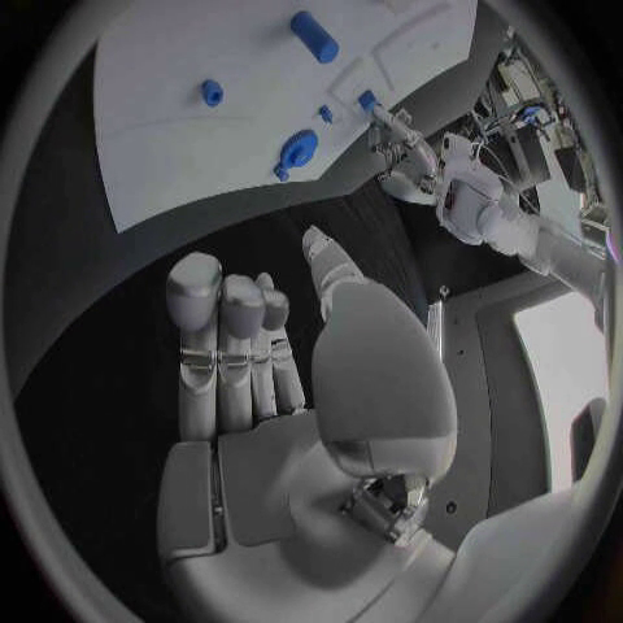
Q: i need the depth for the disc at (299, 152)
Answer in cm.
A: It's 21 centimeters away.
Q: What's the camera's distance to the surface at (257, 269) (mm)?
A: It's about 719 millimeters away.
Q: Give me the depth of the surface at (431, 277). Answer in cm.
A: Close to 251 centimeters.
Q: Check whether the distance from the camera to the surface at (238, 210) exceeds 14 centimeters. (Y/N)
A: Y.
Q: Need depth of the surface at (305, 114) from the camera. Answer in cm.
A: About 17 centimeters.
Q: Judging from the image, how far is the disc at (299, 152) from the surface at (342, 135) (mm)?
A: About 106 millimeters apart.
